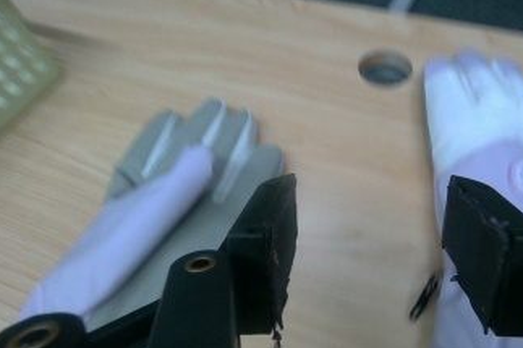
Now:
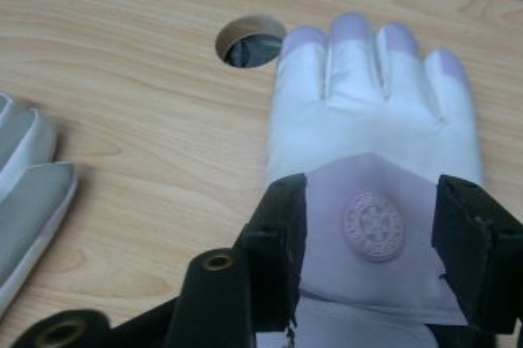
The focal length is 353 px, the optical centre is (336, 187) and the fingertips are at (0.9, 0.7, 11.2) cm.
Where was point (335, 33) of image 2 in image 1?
[464, 61]
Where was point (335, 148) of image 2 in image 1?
[491, 132]
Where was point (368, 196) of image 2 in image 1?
[521, 162]
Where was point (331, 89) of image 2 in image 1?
[476, 96]
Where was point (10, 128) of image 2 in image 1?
[232, 121]
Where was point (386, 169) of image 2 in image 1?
out of view
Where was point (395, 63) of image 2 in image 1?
[515, 82]
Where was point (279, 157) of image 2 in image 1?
[447, 140]
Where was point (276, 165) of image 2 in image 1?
[445, 146]
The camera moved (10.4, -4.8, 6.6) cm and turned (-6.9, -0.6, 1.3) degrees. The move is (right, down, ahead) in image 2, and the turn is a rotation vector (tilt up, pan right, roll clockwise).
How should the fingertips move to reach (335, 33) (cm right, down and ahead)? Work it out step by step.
In image 1: (464, 61)
Lens distortion: small
Corrected for the turn = (464, 61) rotated by (6.9, 0.6, -1.3) degrees = (472, 7)
Shift in x = 472 - 335 = 137 px
Pixels from centre = 472 - 336 = 136 px
Depth = (focal length × move right - pixels from centre × move ahead) / shift = (353 × 10.4 - 136 × 6.6) / 137 = (3671.2 - 897.6) / 137 = 2773.6 / 137 = 20.2 cm
Right of the camera = (x - centre x) × depth / focal length = (335 - 336) × 20.2 / 353 = -0.1 cm
Down from the camera = (y - centre y) × depth / focal length = (33 - 187) × 20.2 / 353 = -8.8 cm
Offset = (right, down, depth) - fingertips = (-0.1, -8.8, 20.2) - (0.9, 0.7, 11.2) = (-1.0, -9.5, 9.0) cm
Would closing now pinch that exact spot? no
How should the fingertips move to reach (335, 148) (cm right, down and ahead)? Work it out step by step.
In image 1: (491, 132)
Lens distortion: small
Corrected for the turn = (491, 132) rotated by (6.9, 0.6, -1.3) degrees = (498, 83)
Shift in x = 498 - 335 = 163 px
Pixels from centre = 498 - 336 = 162 px
Depth = (focal length × move right - pixels from centre × move ahead) / shift = (353 × 10.4 - 162 × 6.6) / 163 = (3671.2 - 1069.2) / 163 = 2602 / 163 = 16.0 cm
Right of the camera = (x - centre x) × depth / focal length = (335 - 336) × 16.0 / 353 = 0.0 cm
Down from the camera = (y - centre y) × depth / focal length = (148 - 187) × 16.0 / 353 = -1.8 cm
Offset = (right, down, depth) - fingertips = (0.0, -1.8, 16.0) - (0.9, 0.7, 11.2) = (-0.9, -2.5, 4.8) cm
Would closing now pinch that exact spot? no
